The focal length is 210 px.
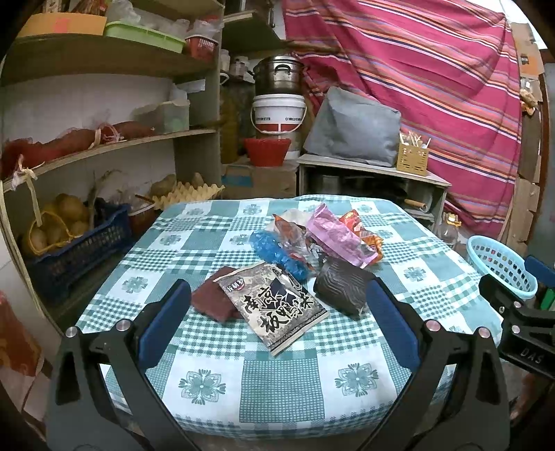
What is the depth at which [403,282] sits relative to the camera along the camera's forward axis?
29.8cm

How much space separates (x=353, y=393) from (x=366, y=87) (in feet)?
4.538

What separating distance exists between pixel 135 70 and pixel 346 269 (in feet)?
2.996

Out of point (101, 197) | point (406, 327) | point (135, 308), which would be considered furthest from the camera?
point (101, 197)

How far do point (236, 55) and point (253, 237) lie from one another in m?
1.348

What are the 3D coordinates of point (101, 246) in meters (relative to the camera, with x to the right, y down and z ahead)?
(-0.446, 0.065, 0.404)

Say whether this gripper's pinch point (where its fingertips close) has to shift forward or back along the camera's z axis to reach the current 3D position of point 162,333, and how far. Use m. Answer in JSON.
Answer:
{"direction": "back", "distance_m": 0.060}

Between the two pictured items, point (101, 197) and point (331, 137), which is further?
point (331, 137)

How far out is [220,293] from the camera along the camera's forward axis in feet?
0.827

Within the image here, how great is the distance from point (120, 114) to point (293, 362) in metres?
0.890

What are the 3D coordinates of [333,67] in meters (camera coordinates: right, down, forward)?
(0.329, -0.901, 0.991)

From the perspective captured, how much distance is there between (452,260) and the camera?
0.330m

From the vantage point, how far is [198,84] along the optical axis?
763 millimetres

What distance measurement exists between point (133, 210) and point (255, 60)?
3.959 ft

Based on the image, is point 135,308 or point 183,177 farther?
point 183,177

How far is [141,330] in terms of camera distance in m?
0.061

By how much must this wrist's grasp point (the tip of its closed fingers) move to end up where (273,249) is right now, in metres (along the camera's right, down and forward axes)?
(-0.006, 0.011, 0.209)

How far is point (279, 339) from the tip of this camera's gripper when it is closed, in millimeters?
119

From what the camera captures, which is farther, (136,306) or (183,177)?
(183,177)

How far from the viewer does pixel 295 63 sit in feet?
2.989

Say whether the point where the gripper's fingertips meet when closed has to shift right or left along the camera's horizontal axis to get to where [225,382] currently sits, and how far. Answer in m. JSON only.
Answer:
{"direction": "left", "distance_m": 0.052}

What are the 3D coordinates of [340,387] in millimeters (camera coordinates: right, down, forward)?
(62, 166, 158)

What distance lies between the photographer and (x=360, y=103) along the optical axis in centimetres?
86.5

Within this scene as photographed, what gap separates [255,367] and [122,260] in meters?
0.327

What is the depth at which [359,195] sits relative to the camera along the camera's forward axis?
1.078 metres

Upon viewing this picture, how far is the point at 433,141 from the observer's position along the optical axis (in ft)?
3.200

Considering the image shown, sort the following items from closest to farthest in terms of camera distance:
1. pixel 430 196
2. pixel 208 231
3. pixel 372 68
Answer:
pixel 208 231
pixel 430 196
pixel 372 68
